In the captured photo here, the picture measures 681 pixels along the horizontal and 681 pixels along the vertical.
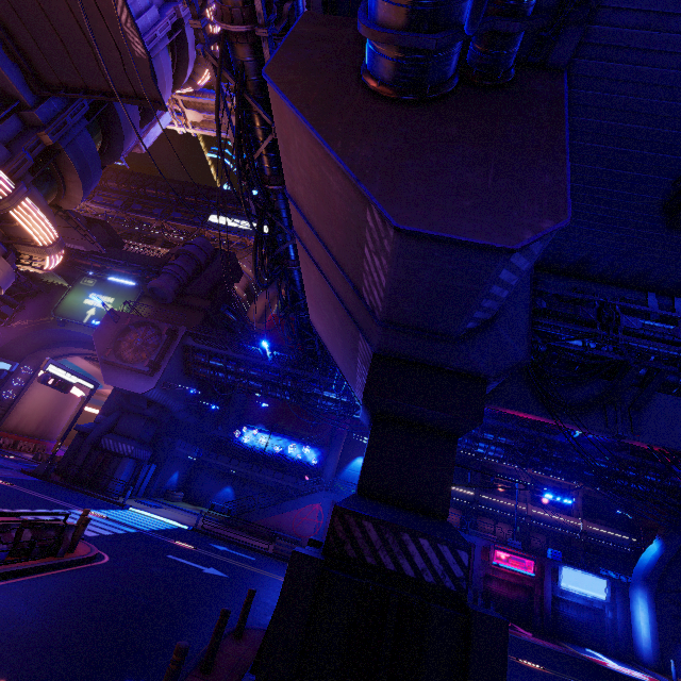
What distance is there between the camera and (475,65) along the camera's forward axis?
21.0ft

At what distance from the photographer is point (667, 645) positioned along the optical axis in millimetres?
23172

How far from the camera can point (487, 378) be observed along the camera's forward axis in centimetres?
841

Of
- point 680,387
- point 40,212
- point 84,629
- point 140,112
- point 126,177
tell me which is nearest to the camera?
point 84,629

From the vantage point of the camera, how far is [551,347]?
1231 centimetres

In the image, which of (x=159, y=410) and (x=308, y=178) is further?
(x=159, y=410)

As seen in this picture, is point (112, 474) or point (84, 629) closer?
point (84, 629)

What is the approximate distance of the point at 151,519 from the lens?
864 inches

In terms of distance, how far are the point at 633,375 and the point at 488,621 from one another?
9.71m

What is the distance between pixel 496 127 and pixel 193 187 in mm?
66712

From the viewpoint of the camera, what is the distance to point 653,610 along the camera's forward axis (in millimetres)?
23766

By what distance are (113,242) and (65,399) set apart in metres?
21.6

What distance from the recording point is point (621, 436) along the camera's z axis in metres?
11.7

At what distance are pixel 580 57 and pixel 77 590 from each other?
17438 mm

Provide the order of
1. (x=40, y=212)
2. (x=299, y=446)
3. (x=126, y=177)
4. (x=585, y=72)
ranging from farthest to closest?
(x=126, y=177) > (x=299, y=446) > (x=40, y=212) > (x=585, y=72)

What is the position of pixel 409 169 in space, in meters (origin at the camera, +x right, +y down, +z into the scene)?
(1.11, -2.75, 5.49)

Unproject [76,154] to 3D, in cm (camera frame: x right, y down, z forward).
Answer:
(-952, -668, 1226)

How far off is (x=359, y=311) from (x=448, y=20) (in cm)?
549

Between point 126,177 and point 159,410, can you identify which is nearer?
point 159,410

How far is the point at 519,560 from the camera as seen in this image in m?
26.6

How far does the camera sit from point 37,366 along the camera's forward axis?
37.6 m

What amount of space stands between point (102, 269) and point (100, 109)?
1214 inches

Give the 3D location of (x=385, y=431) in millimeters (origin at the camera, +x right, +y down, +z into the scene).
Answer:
(1135, 2284, 8547)
